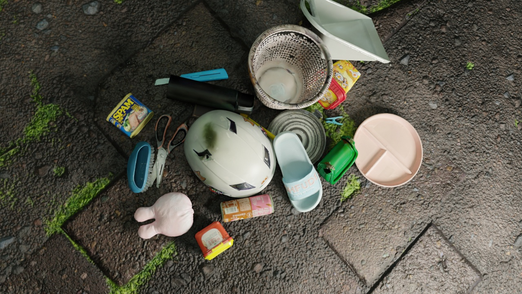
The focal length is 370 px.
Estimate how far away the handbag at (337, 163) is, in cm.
108.5
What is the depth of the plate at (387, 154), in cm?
116.1
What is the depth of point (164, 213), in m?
1.006
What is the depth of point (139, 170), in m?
0.999
